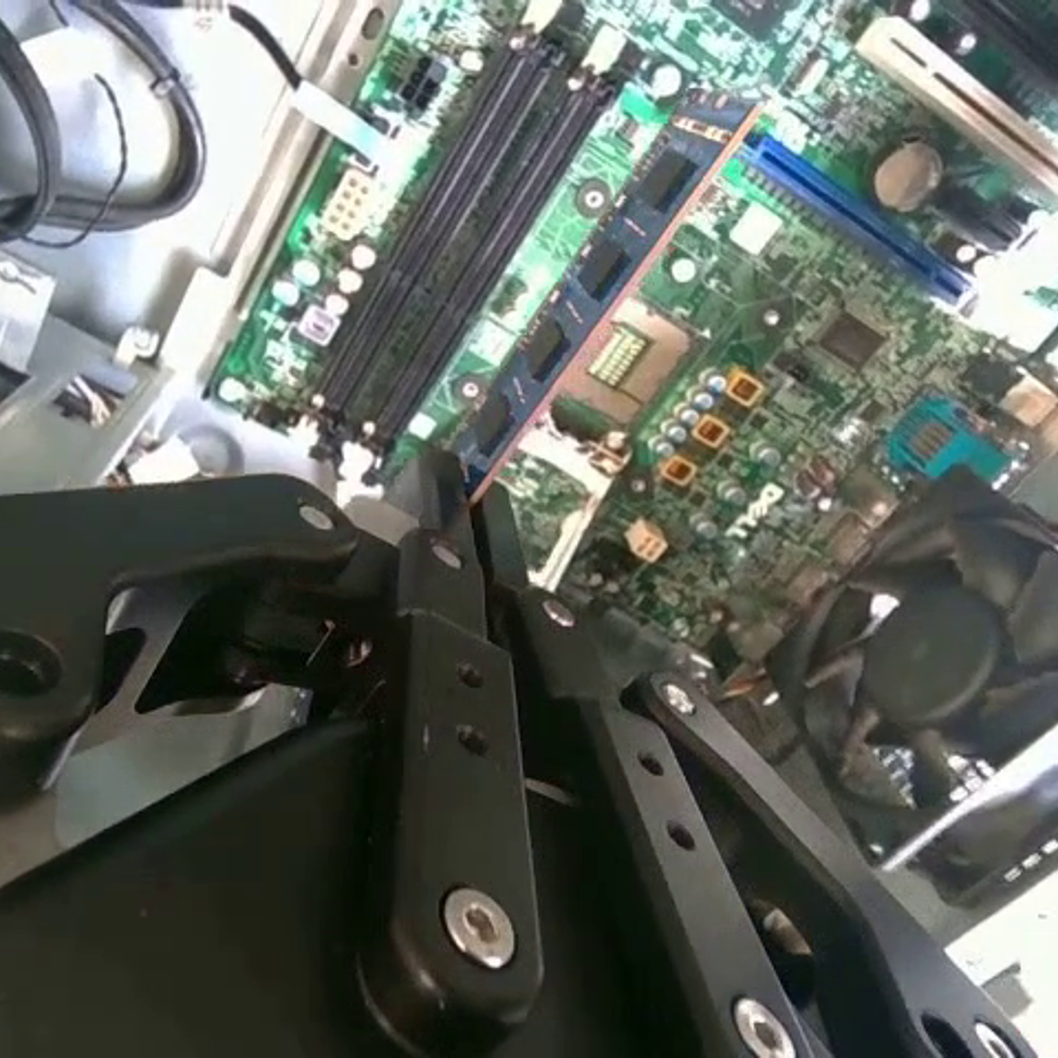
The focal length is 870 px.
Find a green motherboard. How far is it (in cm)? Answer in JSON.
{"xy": [717, 463], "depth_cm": 32.4}
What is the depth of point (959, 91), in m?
0.250
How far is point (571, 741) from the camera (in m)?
0.095
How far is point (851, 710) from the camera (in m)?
0.265
